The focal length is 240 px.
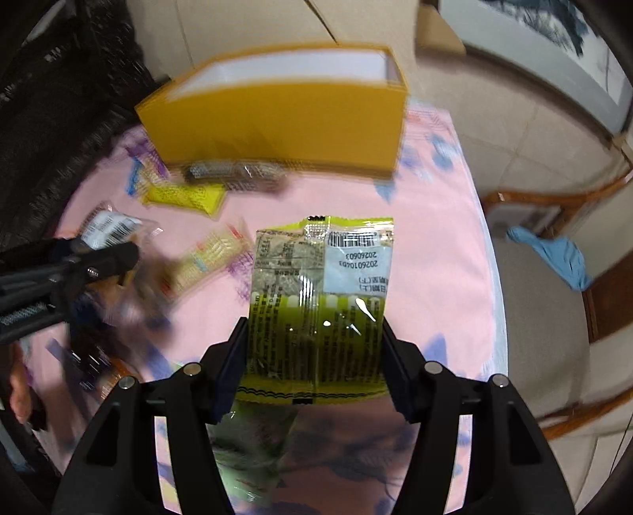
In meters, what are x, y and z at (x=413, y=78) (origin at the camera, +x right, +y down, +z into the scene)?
(0.200, -0.365, 0.361)

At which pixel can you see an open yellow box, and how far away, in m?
(277, 123), 0.219 m

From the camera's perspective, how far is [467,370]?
15.6 centimetres

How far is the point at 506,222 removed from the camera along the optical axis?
63.5 cm

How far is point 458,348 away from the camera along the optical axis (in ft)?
0.55

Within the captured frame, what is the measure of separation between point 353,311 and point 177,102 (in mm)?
281

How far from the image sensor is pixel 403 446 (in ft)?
0.44

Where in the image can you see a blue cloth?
(554, 253)

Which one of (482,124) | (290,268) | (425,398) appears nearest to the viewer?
(425,398)

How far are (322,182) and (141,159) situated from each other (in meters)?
0.37

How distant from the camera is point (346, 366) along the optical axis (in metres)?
0.10

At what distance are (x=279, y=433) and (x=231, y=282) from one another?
13.6 cm

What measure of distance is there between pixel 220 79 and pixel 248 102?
0.925 feet

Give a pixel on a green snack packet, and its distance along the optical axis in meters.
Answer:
(321, 300), 0.101 meters

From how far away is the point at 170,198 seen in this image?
0.26 m

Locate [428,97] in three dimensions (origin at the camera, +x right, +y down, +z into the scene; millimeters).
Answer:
(242, -342, 388)

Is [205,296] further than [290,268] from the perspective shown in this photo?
Yes

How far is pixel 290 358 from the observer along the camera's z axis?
0.10 metres

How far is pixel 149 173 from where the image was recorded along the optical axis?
296mm

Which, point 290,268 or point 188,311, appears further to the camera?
point 188,311
